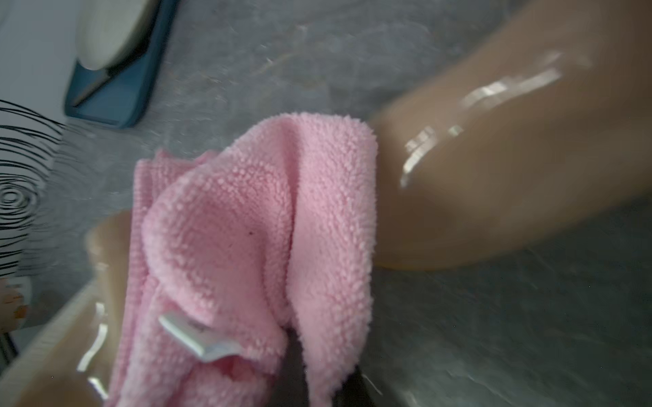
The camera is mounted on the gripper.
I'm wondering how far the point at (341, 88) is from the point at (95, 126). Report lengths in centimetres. 39.9 centimetres
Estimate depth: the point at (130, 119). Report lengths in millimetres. 278 millimetres
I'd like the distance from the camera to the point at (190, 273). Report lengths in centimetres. 6.7 centimetres
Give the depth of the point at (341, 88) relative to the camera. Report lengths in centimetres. 17.7 centimetres
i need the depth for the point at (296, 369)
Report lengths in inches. 2.4 inches
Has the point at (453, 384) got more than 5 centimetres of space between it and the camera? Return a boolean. true
